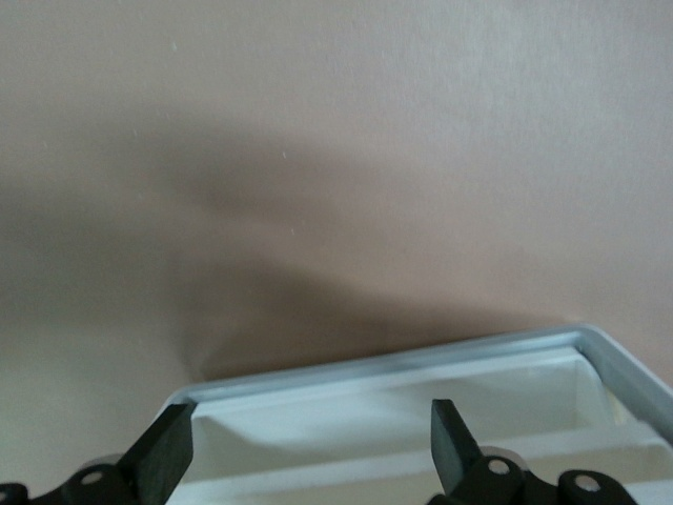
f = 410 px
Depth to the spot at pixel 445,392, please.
The camera is 25.4 cm from the spot at pixel 445,392.
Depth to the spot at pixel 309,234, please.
The camera is 24.7 cm from the spot at pixel 309,234.
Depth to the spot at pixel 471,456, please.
The camera is 11.3 cm from the spot at pixel 471,456.
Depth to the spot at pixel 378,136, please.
The camera is 22.4 cm from the spot at pixel 378,136.
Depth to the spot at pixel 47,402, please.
The camera is 30.5 cm from the spot at pixel 47,402.
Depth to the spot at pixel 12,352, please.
The camera is 29.0 cm from the spot at pixel 12,352.
